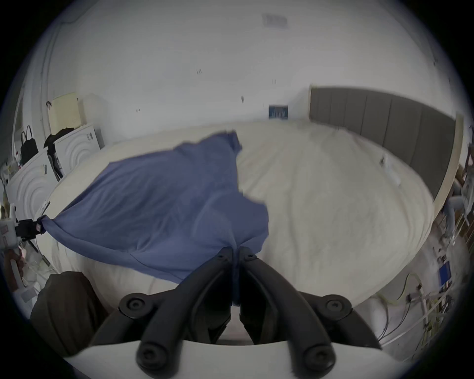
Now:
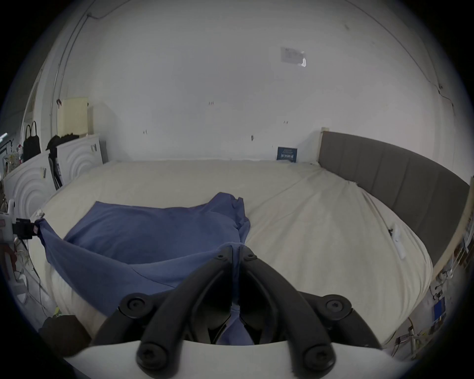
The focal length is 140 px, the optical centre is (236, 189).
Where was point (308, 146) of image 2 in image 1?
[298, 104]
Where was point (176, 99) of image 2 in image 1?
[164, 74]
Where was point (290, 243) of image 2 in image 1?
[282, 161]
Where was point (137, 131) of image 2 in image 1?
[130, 111]
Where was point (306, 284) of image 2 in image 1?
[302, 187]
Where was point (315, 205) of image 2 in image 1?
[304, 140]
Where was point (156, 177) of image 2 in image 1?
[154, 141]
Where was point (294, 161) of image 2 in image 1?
[285, 118]
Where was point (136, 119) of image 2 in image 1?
[128, 100]
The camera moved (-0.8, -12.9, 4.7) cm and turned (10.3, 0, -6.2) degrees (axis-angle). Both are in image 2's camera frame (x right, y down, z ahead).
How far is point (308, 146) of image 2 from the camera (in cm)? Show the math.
In image 1: (298, 104)
Lens distortion: too large to triangulate
Depth by eye ≈ 109.9 cm
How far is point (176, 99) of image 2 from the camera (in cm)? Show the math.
In image 1: (164, 74)
Lens distortion: too large to triangulate
Depth by eye ≈ 94.9 cm
